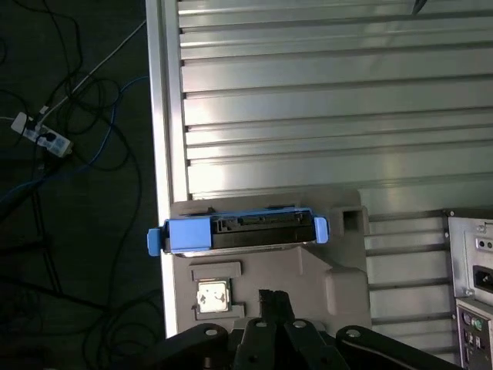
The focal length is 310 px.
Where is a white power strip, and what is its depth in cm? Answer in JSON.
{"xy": [60, 146], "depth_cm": 110.6}
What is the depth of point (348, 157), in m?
0.353
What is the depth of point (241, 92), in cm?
35.3
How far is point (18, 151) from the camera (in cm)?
109.8
